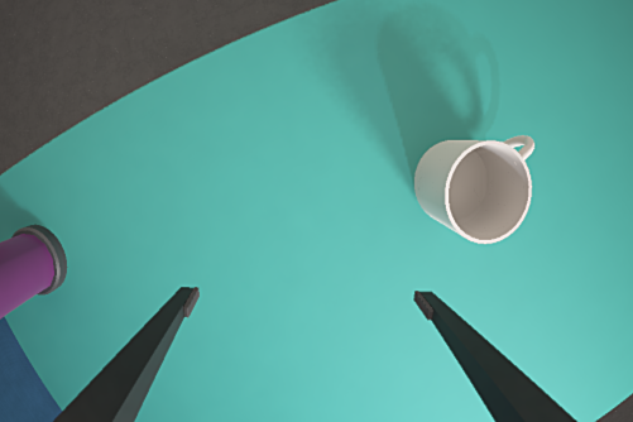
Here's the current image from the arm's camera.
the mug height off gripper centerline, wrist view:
Up by 0.009 metres.
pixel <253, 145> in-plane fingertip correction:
Left by 0.044 metres; up by 0.048 metres.
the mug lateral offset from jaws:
Right by 0.198 metres.
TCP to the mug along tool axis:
0.235 metres.
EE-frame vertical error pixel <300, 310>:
Down by 0.132 metres.
